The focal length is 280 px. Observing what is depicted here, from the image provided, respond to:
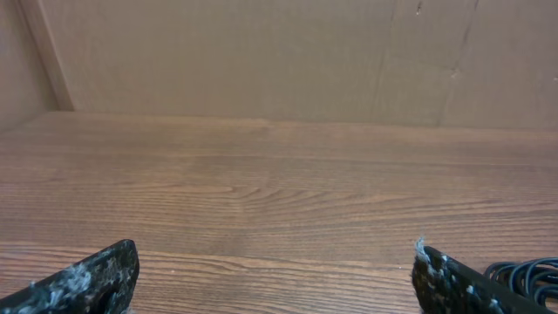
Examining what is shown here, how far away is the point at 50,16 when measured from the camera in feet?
1.801

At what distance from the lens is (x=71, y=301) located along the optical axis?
66 millimetres

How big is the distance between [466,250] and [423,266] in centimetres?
28.3

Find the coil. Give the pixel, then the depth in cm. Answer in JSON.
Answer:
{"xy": [530, 277], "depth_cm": 27.1}

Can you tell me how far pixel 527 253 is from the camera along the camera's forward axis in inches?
12.26

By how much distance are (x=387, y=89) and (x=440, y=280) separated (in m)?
0.560

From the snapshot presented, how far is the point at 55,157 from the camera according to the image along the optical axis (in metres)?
0.471

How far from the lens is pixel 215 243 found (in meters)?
0.316

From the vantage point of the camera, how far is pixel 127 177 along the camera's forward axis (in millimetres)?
424

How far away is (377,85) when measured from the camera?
580 millimetres

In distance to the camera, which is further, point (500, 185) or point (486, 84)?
point (486, 84)

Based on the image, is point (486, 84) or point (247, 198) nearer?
point (247, 198)

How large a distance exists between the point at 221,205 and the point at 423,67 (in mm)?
471

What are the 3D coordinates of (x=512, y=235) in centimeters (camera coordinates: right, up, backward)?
(27.7, -9.3, -33.4)

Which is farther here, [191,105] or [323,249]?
[191,105]

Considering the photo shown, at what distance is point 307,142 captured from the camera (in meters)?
0.531

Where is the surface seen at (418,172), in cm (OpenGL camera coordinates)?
(22.0, -2.3, -45.0)

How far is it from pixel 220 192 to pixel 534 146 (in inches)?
23.04
